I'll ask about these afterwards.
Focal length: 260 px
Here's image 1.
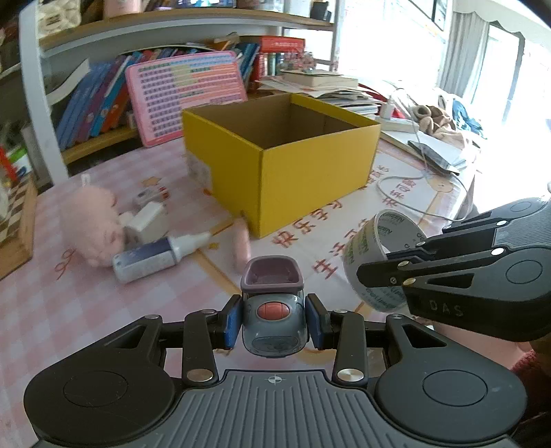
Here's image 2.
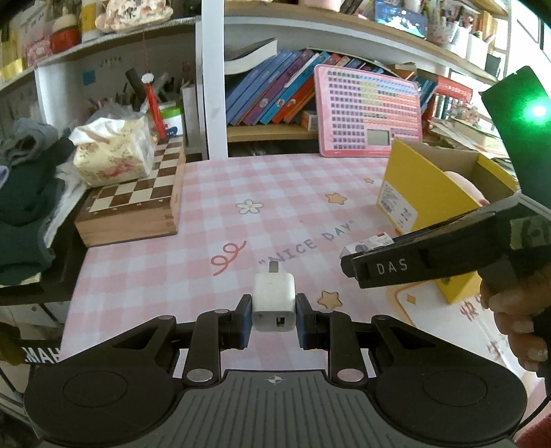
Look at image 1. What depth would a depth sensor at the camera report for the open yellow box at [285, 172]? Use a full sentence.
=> The open yellow box at [285, 172] is at a depth of 278 millimeters.
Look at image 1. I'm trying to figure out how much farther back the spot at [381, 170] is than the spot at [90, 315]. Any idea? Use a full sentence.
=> The additional distance from the camera to the spot at [381, 170], beyond the spot at [90, 315], is 271 millimeters.
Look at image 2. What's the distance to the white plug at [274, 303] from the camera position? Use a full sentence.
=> The image puts the white plug at [274, 303] at a depth of 131 millimeters.
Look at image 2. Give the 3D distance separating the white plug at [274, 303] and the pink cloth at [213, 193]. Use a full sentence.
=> The distance separating the white plug at [274, 303] and the pink cloth at [213, 193] is roughly 313 millimeters.
